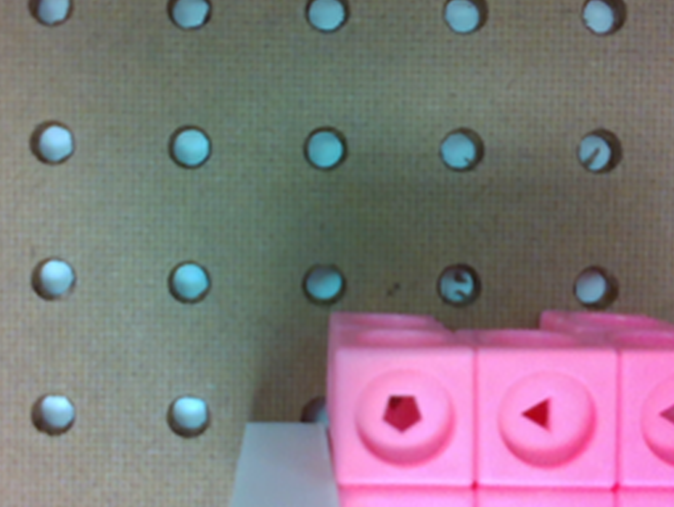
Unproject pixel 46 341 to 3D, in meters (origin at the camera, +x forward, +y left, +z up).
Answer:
(0.150, 0.054, -0.016)

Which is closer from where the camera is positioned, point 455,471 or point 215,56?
point 455,471

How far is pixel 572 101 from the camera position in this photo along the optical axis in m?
0.15

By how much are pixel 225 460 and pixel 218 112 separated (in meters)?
0.07

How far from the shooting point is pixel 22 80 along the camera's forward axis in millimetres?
147

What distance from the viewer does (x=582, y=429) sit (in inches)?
4.59

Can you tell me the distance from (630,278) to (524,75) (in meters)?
0.04

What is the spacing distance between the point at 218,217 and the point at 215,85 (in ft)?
0.08

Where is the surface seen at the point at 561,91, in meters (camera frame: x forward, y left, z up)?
(0.151, -0.041, 0.030)

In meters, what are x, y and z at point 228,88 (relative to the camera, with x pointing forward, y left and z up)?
(0.149, 0.020, 0.031)

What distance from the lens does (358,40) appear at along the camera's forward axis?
0.15m

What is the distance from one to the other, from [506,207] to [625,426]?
49 millimetres

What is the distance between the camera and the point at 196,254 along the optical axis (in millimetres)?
150

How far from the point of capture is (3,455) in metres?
0.15

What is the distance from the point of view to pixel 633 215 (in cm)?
15.3

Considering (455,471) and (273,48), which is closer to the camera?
(455,471)

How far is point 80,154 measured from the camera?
148 mm

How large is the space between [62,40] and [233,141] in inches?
1.42

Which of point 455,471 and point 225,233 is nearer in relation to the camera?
point 455,471

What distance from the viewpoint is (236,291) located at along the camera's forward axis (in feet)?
0.50

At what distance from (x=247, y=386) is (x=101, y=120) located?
0.185 ft
